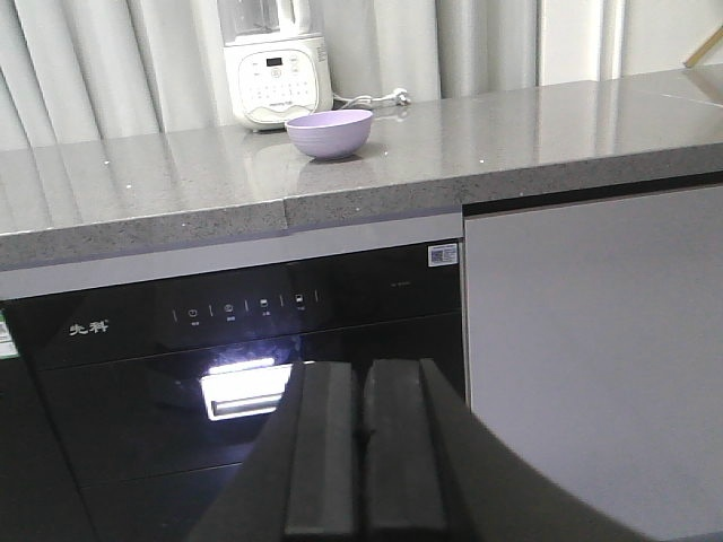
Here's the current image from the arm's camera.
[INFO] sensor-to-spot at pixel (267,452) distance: 0.09 metres
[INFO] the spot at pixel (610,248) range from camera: 0.77 metres
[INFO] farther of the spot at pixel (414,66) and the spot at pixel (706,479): the spot at pixel (414,66)
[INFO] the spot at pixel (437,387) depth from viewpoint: 0.10 metres
